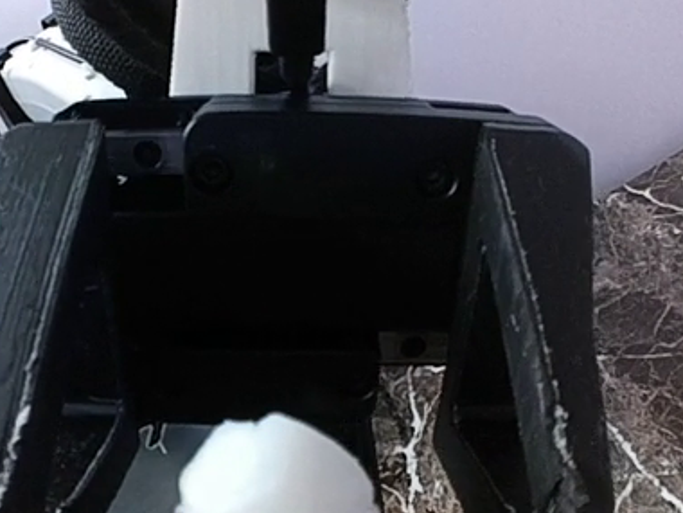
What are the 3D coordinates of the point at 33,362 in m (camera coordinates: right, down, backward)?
(-0.039, 0.013, -0.070)

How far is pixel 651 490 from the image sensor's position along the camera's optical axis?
0.345 m

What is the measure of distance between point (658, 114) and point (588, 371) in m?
0.712

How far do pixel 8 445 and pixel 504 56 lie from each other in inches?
25.80

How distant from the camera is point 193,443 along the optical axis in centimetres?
68.2

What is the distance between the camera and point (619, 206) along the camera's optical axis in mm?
623

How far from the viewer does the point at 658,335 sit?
45.1 centimetres

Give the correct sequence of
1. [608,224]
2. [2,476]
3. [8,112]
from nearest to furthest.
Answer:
[2,476], [8,112], [608,224]

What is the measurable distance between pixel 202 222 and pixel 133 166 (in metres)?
0.017

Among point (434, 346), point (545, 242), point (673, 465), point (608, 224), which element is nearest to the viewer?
point (545, 242)

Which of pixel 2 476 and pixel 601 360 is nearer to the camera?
pixel 2 476

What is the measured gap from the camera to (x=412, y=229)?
0.388ft

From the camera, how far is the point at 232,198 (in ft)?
0.372

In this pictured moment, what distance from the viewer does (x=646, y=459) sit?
366 mm

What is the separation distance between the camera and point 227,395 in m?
0.128

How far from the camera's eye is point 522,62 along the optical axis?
2.089 ft

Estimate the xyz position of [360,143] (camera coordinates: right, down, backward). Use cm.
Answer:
(0.4, -2.1, -11.1)

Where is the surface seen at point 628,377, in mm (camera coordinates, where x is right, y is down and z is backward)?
(222, 88, -434)

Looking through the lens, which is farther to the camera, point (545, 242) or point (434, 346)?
point (434, 346)

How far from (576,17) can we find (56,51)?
1.745 feet

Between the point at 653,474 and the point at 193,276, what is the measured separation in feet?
1.183

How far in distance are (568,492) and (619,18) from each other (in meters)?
0.695

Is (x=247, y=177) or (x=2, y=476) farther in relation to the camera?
(x=247, y=177)
